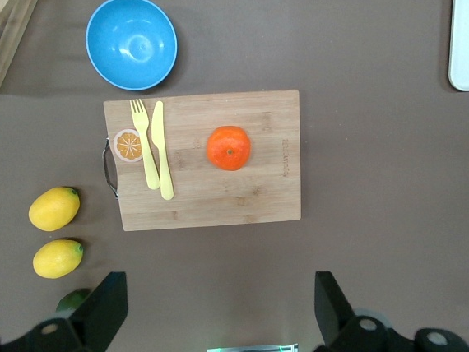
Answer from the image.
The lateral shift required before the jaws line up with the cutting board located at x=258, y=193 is 40 mm right.
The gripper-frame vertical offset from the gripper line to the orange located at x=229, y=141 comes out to 58 mm up.
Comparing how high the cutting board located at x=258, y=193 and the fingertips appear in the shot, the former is higher.
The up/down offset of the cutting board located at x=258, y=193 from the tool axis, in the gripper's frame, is 39 mm down.
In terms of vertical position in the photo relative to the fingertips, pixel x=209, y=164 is further up.
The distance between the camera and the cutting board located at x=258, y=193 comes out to 581 mm.
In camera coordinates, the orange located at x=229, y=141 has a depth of 497 mm.
